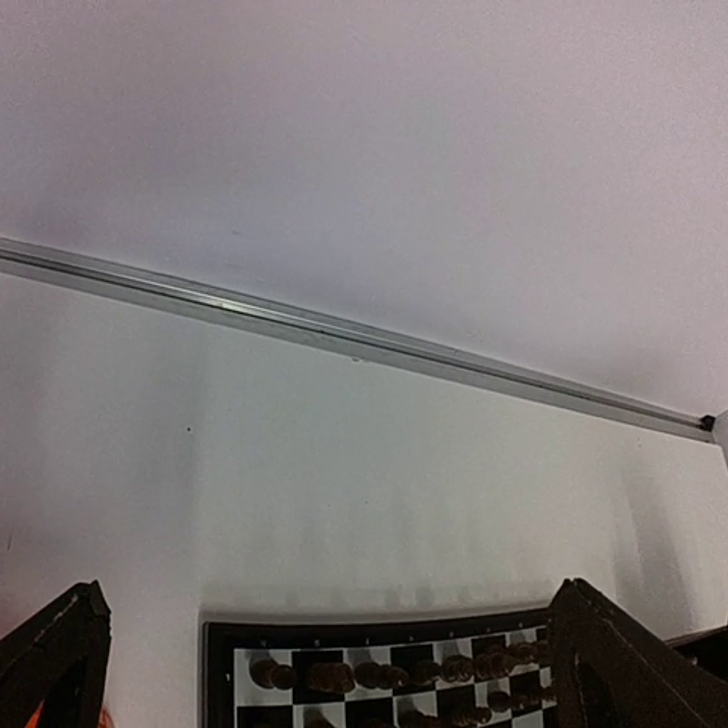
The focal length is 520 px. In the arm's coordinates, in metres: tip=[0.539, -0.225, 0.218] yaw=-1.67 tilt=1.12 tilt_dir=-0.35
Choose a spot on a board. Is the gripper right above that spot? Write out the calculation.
Board: pixel (234, 701)
Spot straight below the gripper: (159, 643)
Gap right in the picture ≈ 0.039 m
Gap up in the picture ≈ -0.028 m
Picture right, in the arm's axes = (cos(yaw), sin(yaw)) = (cos(-1.67), sin(-1.67)) = (-0.099, -0.995)
Picture up, in the arm's axes = (-sin(yaw), cos(yaw)) = (0.995, -0.099)
Move = gap right · picture right + gap up · picture up = 0.039 · (-0.099, -0.995) + (-0.028) · (0.995, -0.099) = (-0.032, -0.036) m
Goal = tip + move = (0.539, -0.225) + (-0.032, -0.036) = (0.507, -0.261) m
Length of the move = √((-0.032)² + (-0.036)²) = 0.048 m
Lined up (within 0.02 m)? 0.048 ≥ 0.02, so no
